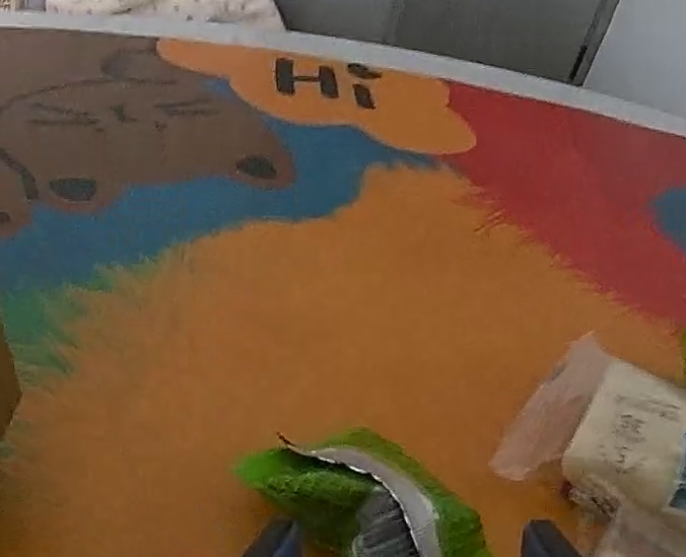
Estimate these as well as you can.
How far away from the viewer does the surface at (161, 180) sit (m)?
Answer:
~0.289 m
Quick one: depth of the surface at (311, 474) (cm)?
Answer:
~17.3 cm
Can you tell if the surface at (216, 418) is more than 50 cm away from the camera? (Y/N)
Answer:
N
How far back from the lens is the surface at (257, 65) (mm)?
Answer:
~380 mm
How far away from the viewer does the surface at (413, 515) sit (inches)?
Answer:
~6.4 in
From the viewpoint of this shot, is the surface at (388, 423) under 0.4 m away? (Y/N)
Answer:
Y
